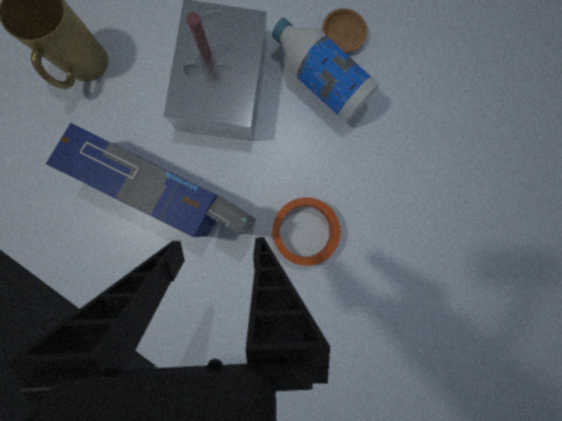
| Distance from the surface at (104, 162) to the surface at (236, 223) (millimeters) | 181 mm |
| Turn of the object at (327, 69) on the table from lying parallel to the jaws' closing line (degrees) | 46 deg |
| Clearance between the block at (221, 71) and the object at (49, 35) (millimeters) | 118 mm |
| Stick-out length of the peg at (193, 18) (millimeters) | 57 mm |
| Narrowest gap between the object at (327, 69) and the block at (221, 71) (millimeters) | 10 mm |
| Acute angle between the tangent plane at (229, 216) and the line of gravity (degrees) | 90 deg |
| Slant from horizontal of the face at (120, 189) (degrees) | 0 deg |
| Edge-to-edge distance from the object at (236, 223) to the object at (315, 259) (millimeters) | 27 mm |
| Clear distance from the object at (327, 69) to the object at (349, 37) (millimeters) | 20 mm |
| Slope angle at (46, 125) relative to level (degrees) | 0 deg |
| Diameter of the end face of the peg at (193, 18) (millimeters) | 16 mm |
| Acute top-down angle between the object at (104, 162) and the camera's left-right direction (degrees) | 26 deg |
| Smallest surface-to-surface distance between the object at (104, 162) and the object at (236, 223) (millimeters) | 6 mm |
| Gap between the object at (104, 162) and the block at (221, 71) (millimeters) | 64 mm |
